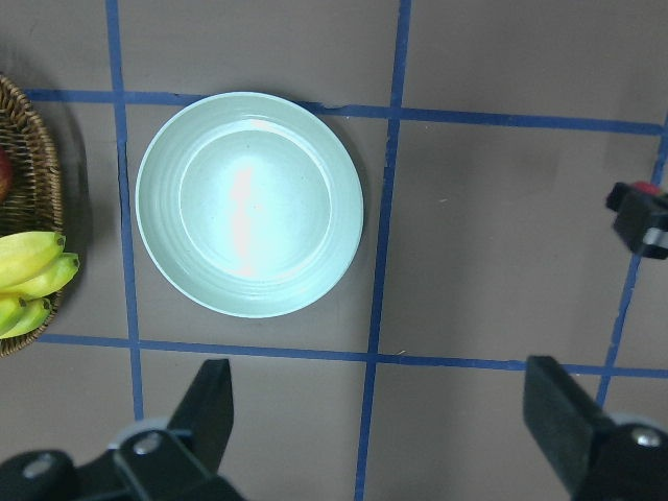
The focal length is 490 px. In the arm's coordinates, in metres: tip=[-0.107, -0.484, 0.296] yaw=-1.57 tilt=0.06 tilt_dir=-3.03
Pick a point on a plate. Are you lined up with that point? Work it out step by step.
Plate: pixel (248, 203)
Going straight down, the gripper lands at: (360, 209)
Error right in the image: about -0.098 m
Error up in the image: about 0.005 m
Image right, in the arm's axes = (cos(yaw), sin(yaw)) = (cos(-1.57), sin(-1.57)) = (0.001, -1.000)
Image up, in the arm's axes = (-sin(yaw), cos(yaw)) = (1.000, 0.001)
Move = error right * image right + error up * image up = -0.098 * (0.001, -1.000) + 0.005 * (1.000, 0.001) = (0.005, 0.098) m
Goal = tip + move = (-0.107, -0.484) + (0.005, 0.098) = (-0.102, -0.386) m
Length of the move = sqrt(0.005^2 + 0.098^2) = 0.098 m
Lined up (within 0.02 m)? 0.098 >= 0.02, so no
